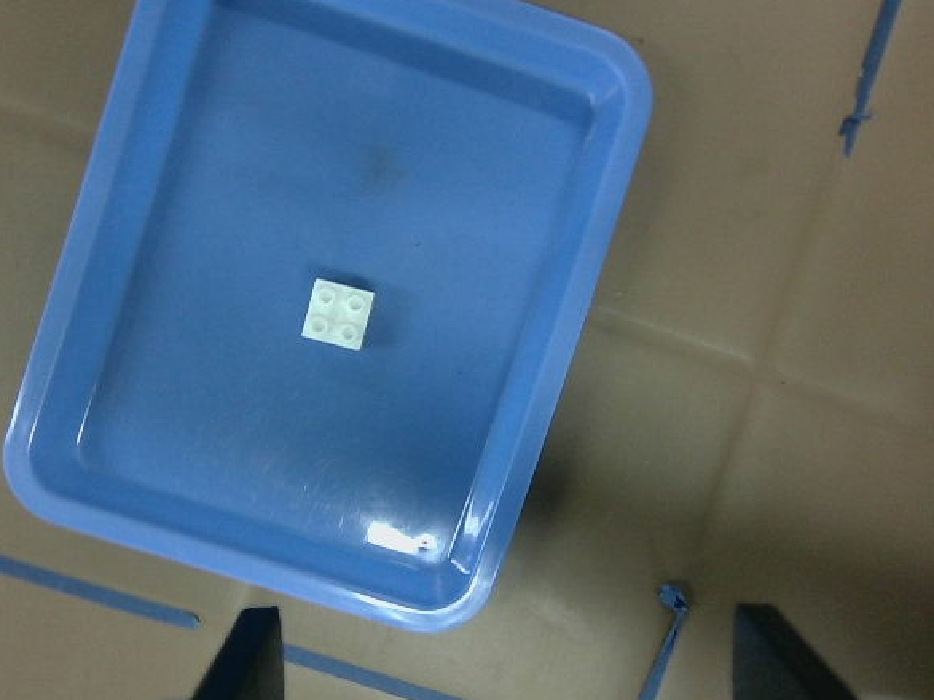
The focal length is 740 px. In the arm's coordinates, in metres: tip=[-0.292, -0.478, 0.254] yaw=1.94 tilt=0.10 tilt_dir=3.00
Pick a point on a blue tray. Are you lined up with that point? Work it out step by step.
Blue tray: at (415, 137)
Where the gripper would land: (457, 438)
Offset right in the image ≈ -0.020 m
Offset up in the image ≈ 0.168 m
Image right, in the arm's axes = (cos(yaw), sin(yaw)) = (cos(1.94), sin(1.94)) = (-0.361, 0.933)
Image up, in the arm's axes = (-sin(yaw), cos(yaw)) = (-0.933, -0.361)
Move = offset right * image right + offset up * image up = -0.020 * (-0.361, 0.933) + 0.168 * (-0.933, -0.361) = (-0.150, -0.079) m
Goal = tip + move = (-0.292, -0.478) + (-0.150, -0.079) = (-0.442, -0.557) m
Length of the move = sqrt((-0.150)^2 + (-0.079)^2) = 0.170 m
Lined up (within 0.02 m)? 0.170 >= 0.02, so no
